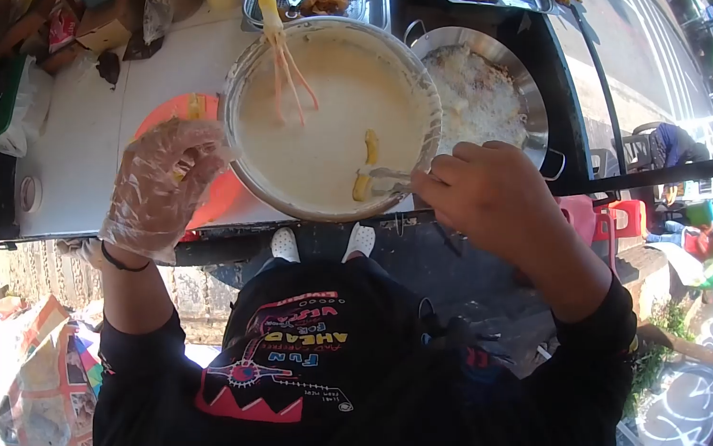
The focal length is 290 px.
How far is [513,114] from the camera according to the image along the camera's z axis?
66.7cm

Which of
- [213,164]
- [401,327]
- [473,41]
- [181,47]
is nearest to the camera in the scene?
[213,164]

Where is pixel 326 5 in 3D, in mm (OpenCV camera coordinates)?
(-49, -406, 435)

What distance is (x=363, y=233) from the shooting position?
142.2cm

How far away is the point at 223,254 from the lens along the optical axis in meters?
0.98

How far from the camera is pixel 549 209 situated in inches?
8.29

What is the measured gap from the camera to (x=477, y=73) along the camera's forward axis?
646 mm

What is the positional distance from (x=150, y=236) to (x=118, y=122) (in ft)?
1.26

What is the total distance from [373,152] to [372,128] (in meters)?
0.04

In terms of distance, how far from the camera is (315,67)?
0.39m

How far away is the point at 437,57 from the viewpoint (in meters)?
0.63

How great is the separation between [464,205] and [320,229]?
1.23 meters

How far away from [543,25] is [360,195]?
0.81m

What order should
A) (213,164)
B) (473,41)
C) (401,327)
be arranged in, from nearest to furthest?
(213,164) → (401,327) → (473,41)

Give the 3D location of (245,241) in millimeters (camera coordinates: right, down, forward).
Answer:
(-424, 72, 1061)

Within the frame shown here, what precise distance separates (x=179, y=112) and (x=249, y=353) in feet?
1.28

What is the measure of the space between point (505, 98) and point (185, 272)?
1573mm

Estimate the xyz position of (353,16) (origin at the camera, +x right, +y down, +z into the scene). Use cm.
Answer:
(0.2, -39.5, 46.1)

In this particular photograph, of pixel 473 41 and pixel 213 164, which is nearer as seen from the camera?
pixel 213 164

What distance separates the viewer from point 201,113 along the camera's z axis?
15.74 inches

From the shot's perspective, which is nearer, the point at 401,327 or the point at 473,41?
the point at 401,327

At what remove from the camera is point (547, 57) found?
0.63 meters
